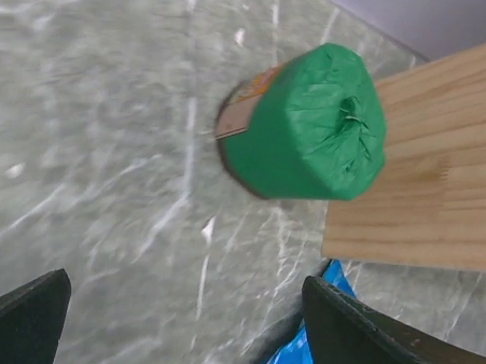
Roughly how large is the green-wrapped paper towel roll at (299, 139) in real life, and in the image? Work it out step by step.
True size ≈ 13.9 cm
Edge pixels: (231, 171), (378, 102)
Size in pixels = √((378 − 231)² + (171 − 102)²) = 162 px
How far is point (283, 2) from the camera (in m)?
0.445
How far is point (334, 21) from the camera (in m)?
0.483
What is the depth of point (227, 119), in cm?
38.3
